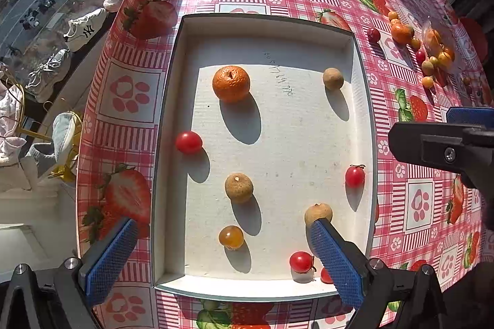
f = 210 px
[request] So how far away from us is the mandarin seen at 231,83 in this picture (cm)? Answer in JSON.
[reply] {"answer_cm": 18.3}
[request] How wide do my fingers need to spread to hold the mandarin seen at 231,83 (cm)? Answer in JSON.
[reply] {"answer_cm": 3.6}
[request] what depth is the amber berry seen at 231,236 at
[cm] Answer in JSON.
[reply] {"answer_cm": 17.7}
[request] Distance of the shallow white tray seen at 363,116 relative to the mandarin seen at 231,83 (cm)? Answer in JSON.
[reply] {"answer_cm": 14.6}
